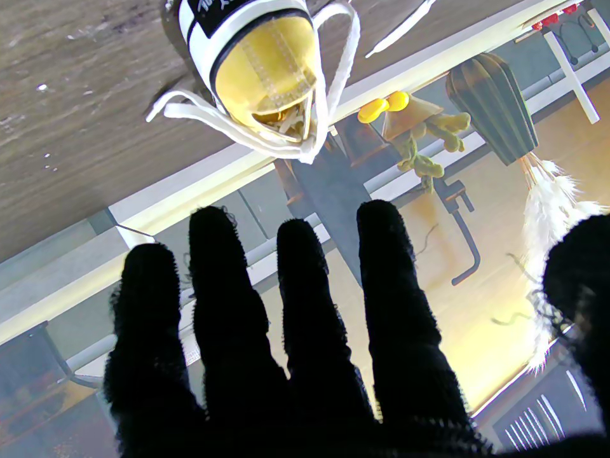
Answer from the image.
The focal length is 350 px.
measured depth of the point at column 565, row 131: 568 mm
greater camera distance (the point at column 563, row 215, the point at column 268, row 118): the point at column 563, row 215
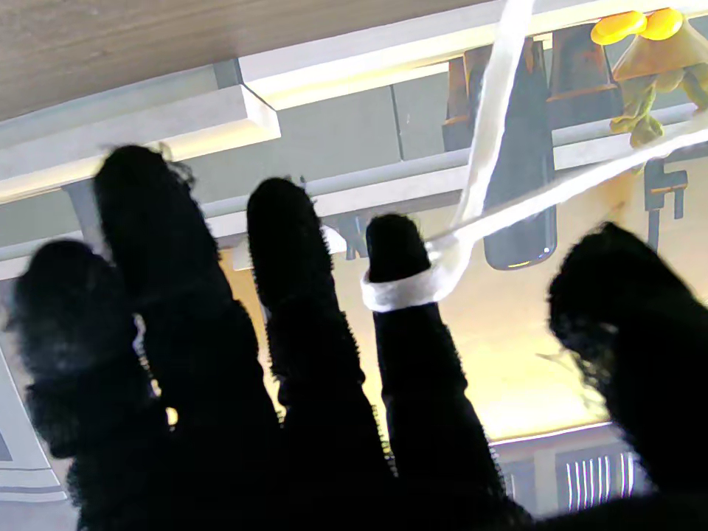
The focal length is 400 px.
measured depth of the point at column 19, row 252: 459 mm
